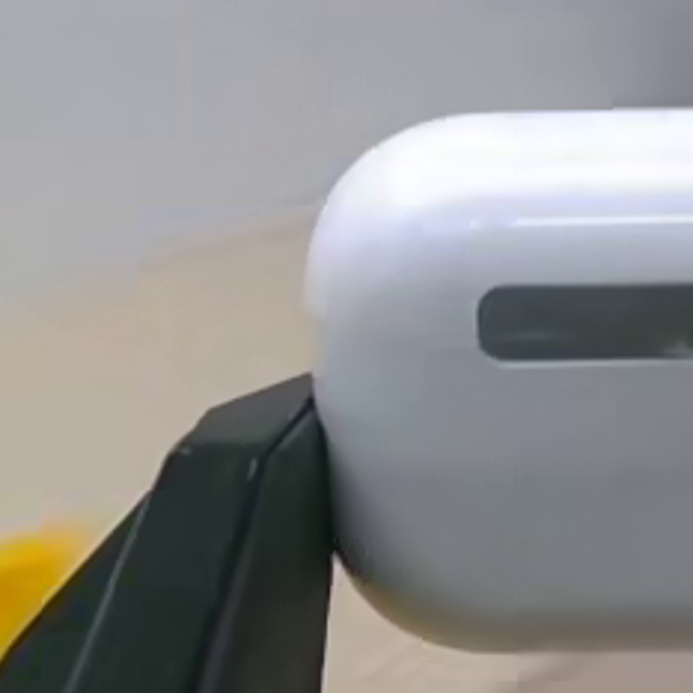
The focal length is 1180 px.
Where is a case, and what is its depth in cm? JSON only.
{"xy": [640, 367], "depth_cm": 8.3}
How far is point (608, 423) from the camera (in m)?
0.08
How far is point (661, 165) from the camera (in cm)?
8.2
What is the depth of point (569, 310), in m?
0.08
